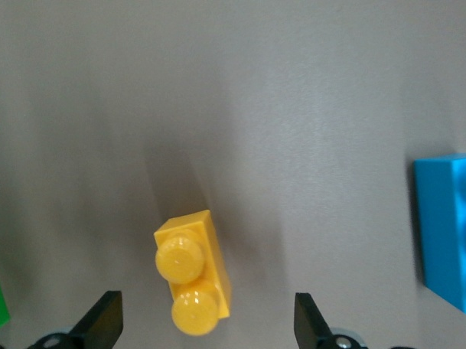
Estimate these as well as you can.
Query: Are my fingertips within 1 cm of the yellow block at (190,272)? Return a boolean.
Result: False
